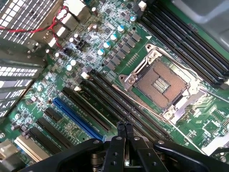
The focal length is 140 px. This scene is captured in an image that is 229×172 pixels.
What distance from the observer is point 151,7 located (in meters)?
0.19

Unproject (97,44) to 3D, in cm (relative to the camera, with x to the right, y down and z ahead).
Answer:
(-2.4, -6.1, 20.1)

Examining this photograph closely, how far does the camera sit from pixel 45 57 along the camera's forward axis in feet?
0.68

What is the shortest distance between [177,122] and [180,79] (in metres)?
0.06

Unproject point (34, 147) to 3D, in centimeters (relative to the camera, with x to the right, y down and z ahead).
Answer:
(-12.1, 9.0, 21.1)

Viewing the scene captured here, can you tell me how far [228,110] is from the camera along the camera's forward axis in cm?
19.2

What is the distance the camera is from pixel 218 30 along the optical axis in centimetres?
17.2

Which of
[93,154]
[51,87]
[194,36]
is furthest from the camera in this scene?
[51,87]

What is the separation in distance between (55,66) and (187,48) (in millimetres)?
188

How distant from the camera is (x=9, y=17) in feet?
0.43

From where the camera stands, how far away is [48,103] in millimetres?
213

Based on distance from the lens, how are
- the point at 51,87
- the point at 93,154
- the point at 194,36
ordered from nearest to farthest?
the point at 93,154 → the point at 194,36 → the point at 51,87

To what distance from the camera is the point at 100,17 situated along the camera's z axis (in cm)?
19.8

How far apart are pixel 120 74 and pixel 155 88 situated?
0.05m

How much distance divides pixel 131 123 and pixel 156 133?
1.51 inches

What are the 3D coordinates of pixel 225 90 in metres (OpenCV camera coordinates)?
(0.151, 0.004, 0.190)

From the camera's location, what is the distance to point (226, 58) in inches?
7.31

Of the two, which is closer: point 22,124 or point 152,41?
point 152,41

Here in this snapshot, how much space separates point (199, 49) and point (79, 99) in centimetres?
17.9

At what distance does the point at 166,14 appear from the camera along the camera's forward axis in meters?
0.19

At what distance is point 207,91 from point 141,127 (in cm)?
10.3

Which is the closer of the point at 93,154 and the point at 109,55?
the point at 93,154

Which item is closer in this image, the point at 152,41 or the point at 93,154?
the point at 93,154
